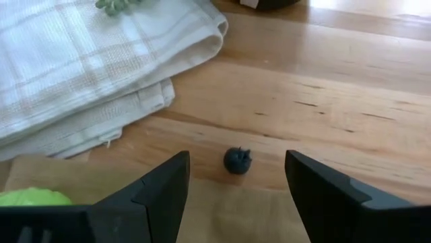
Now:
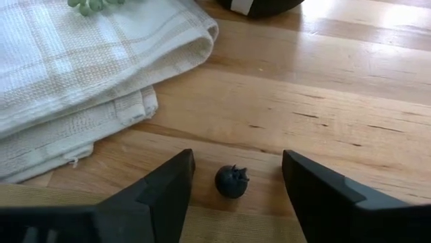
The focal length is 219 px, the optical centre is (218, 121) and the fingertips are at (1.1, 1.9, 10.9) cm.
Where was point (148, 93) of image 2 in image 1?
[166, 84]
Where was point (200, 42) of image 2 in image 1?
[211, 39]
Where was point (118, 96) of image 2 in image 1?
[141, 88]
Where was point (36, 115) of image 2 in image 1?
[76, 104]
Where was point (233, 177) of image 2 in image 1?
[239, 157]
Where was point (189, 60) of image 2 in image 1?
[201, 54]
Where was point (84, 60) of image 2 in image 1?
[112, 57]
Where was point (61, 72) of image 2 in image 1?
[94, 68]
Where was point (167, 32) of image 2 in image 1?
[181, 29]
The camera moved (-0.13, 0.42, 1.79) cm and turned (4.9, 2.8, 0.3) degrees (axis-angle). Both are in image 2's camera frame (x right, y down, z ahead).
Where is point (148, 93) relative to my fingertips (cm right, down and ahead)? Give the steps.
In image 1: (166, 84)
Lens distortion: small
Corrected for the turn = (166, 84) rotated by (-4.9, -2.8, -0.3) degrees = (155, 103)
Shift in y = 103 - 93 = 10 px
Pixels from centre = 103 - 121 = -18 px
Depth = (focal length * move down - pixels from centre * move ahead) / shift = (219 * 0.42 - (-18) * 1.79) / 10 = (91.98 - (-32.22)) / 10 = 124.2 / 10 = 12.4 cm
Right of the camera = (x - centre x) * depth / focal length = (148 - 218) * 12.4 / 219 = -4.0 cm
Down from the camera = (y - centre y) * depth / focal length = (93 - 121) * 12.4 / 219 = -1.6 cm
Offset = (right, down, depth) - fingertips = (-4.0, -1.6, 12.4) - (1.1, 1.9, 10.9) = (-5.1, -3.5, 1.5) cm
Would closing now pinch that exact spot? no
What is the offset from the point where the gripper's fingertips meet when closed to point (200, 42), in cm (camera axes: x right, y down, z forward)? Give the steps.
In image 1: (211, 39)
Lens distortion: small
Corrected for the turn = (211, 39) rotated by (-4.9, -2.8, -0.3) degrees = (200, 60)
Shift in y = 60 - 42 = 18 px
Pixels from centre = 60 - 121 = -61 px
Depth = (focal length * move down - pixels from centre * move ahead) / shift = (219 * 0.42 - (-61) * 1.79) / 18 = (91.98 - (-109.19)) / 18 = 201.17 / 18 = 11.2 cm
Right of the camera = (x - centre x) * depth / focal length = (200 - 218) * 11.2 / 219 = -0.9 cm
Down from the camera = (y - centre y) * depth / focal length = (42 - 121) * 11.2 / 219 = -4.0 cm
Offset = (right, down, depth) - fingertips = (-0.9, -4.0, 11.2) - (1.1, 1.9, 10.9) = (-2.0, -5.9, 0.3) cm
Would closing now pinch that exact spot? no
